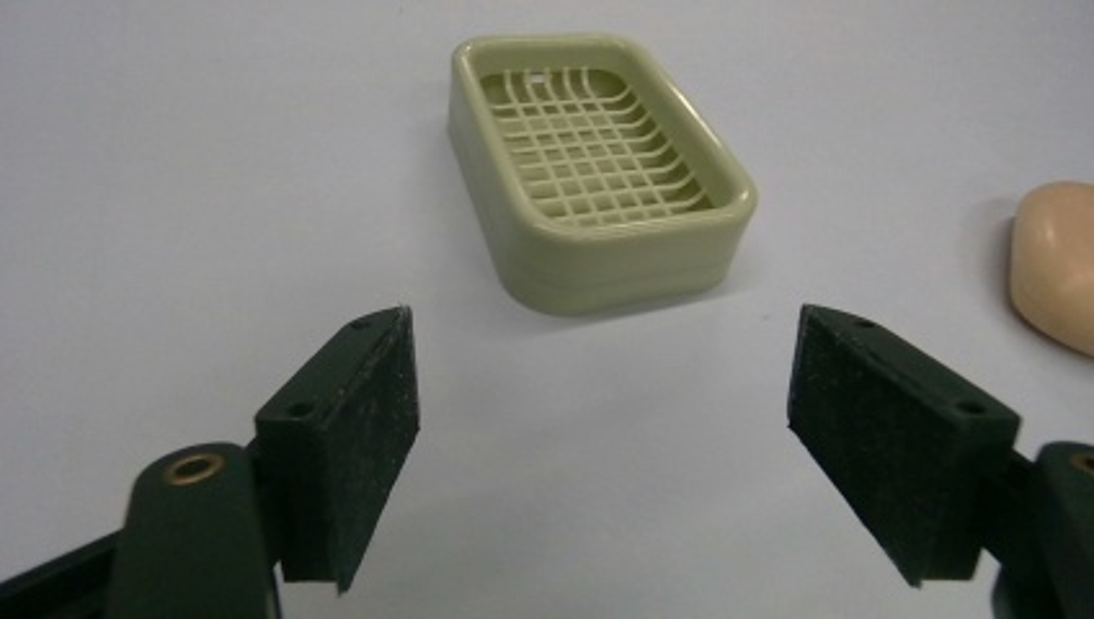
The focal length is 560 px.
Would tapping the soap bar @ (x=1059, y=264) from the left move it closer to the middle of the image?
No.
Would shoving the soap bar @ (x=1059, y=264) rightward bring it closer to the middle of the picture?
No.
